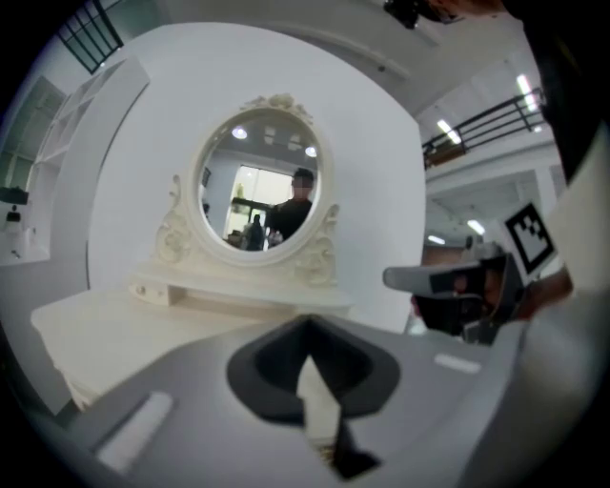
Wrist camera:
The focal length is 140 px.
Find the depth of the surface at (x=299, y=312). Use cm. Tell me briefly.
Somewhere near 37.8 cm.
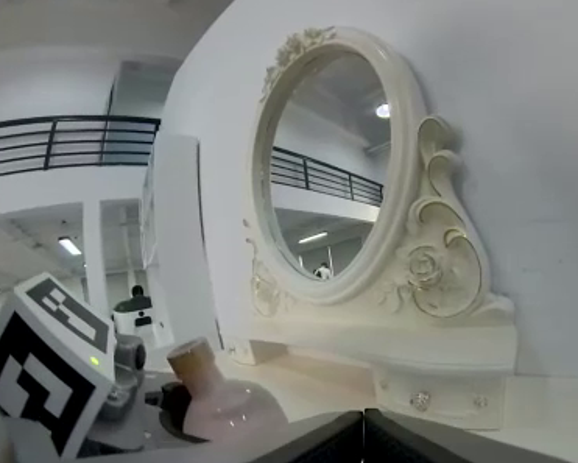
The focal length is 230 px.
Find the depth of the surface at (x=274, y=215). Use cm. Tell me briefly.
Somewhere near 68.5 cm.
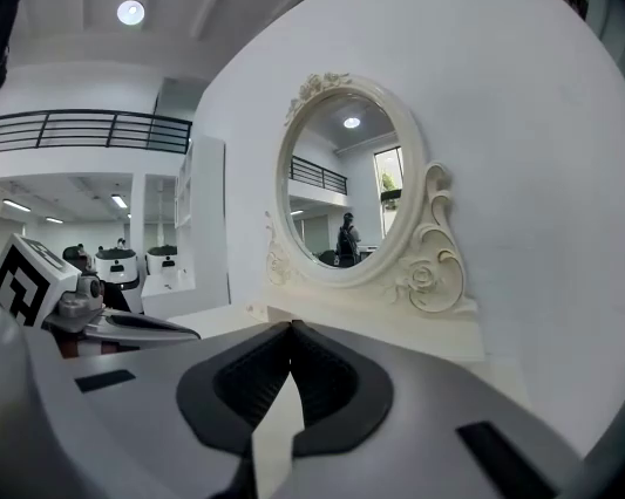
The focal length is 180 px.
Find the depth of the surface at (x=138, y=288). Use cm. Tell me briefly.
Somewhere near 154.9 cm.
